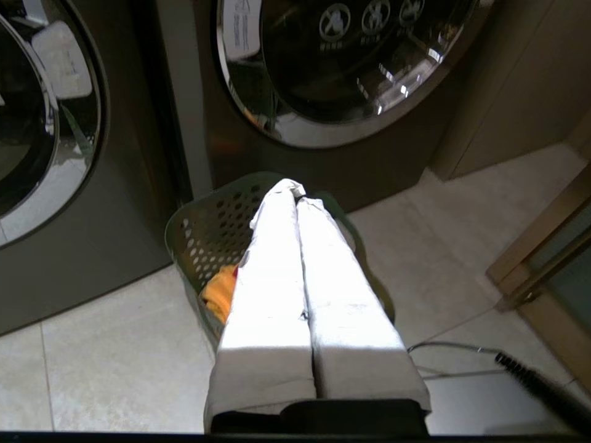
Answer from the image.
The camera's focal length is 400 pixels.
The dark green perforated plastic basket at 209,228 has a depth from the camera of 30.5 inches.
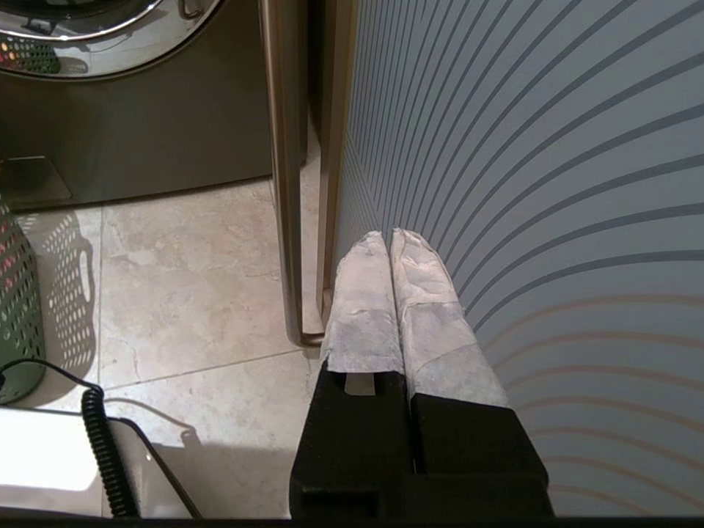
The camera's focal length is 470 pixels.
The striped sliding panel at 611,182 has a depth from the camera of 6.7 inches.
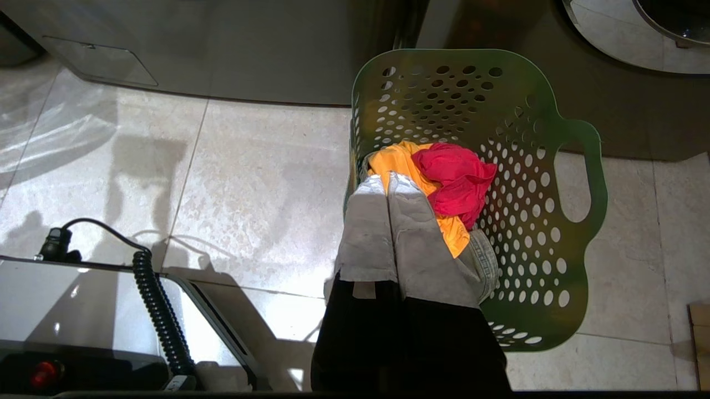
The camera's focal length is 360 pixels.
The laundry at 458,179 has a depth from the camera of 22.0 inches.
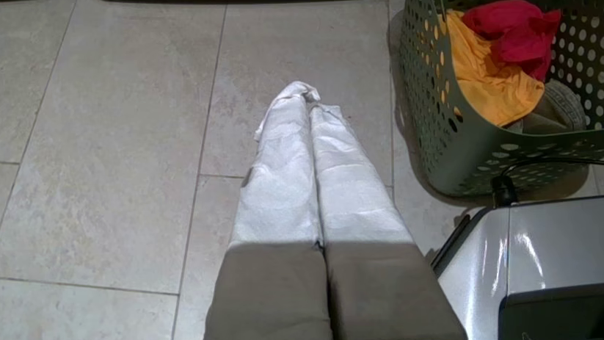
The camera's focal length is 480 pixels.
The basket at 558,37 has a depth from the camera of 29.9 inches.
